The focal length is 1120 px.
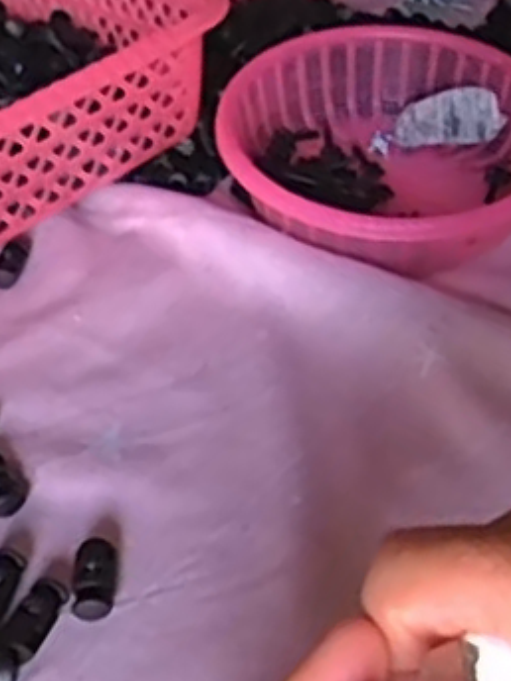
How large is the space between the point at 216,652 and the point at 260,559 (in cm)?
3.9

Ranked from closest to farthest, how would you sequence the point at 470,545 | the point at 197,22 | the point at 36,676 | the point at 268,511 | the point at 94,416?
the point at 470,545 < the point at 36,676 < the point at 268,511 < the point at 94,416 < the point at 197,22

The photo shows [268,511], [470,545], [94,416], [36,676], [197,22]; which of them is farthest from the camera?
[197,22]

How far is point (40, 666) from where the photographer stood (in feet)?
1.211

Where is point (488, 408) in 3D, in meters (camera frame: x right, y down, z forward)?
(0.092, 0.027, 0.440)

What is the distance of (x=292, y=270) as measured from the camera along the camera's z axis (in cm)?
50.2

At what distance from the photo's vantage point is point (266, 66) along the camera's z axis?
56.8 cm

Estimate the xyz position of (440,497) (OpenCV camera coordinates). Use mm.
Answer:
(69, 58, 418)

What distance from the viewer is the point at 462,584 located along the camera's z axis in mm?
224

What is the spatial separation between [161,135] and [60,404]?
0.540 feet

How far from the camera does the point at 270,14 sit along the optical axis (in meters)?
0.635

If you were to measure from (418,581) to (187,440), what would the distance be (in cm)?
22.2

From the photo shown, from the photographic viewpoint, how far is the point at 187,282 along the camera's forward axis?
1.705ft

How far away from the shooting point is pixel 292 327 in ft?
1.601

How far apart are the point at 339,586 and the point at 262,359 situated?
0.122m

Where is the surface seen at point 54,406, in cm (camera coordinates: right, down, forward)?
(-8.1, 2.6, 45.8)

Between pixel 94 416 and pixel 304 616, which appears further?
pixel 94 416

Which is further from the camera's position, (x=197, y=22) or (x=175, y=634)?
(x=197, y=22)

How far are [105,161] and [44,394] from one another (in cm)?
13.3

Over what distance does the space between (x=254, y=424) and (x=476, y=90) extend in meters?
0.231

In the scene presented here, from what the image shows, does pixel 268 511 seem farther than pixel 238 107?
No

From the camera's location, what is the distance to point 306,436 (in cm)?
43.9

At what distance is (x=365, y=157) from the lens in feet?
1.888
